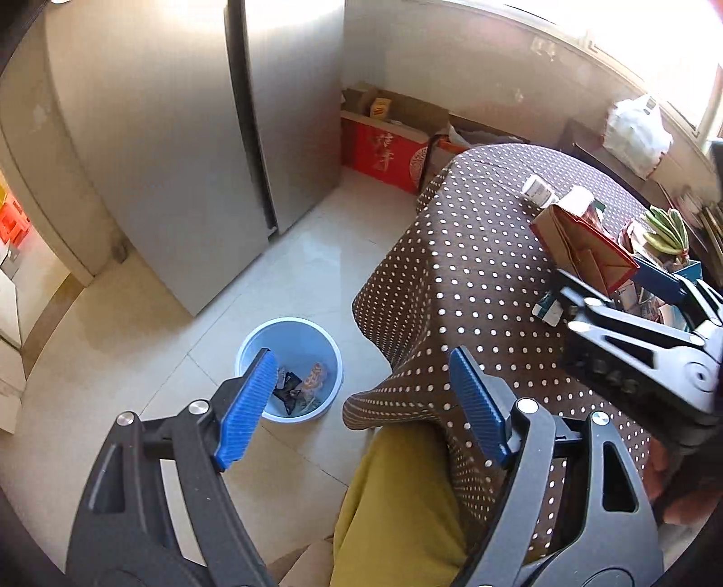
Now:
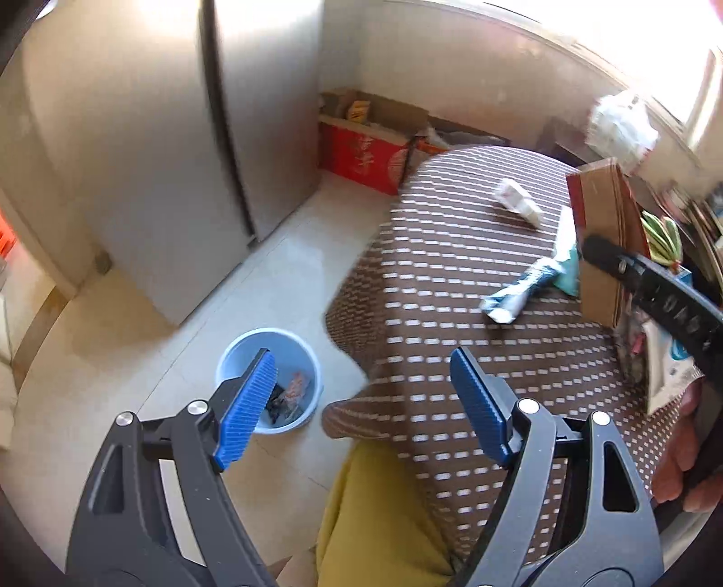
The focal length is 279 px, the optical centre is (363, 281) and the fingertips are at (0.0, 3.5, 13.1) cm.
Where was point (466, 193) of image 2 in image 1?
[495, 187]
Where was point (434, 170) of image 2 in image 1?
[462, 166]
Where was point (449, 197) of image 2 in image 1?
[479, 191]
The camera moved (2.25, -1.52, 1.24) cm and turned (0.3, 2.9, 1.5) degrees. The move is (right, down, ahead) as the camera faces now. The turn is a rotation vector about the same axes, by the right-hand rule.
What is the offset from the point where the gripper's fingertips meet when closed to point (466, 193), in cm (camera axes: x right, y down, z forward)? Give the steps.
Same point in image 1: (495, 187)
Lens distortion: too large to triangulate
Depth by eye ≈ 27.4 cm
Right of the camera ≈ 11.0 cm
Down from the camera ≈ -9.4 cm
From the fingertips = (right, down, depth) - fingertips = (11.0, -9.4, 27.4) - (0.0, 3.5, 13.1) = (11.0, -12.9, 14.3) cm
Between the fingers? no
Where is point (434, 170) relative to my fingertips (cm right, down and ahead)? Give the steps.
Same point in image 1: (462, 166)
Lens distortion: too large to triangulate
Depth by eye ≈ 29.3 cm
Right of the camera ≈ 8.1 cm
Down from the camera ≈ -12.6 cm
From the fingertips = (right, down, depth) - fingertips = (8.1, -12.6, 29.3) - (0.0, 3.5, 13.1) = (8.1, -16.1, 16.2) cm
Between the fingers? no
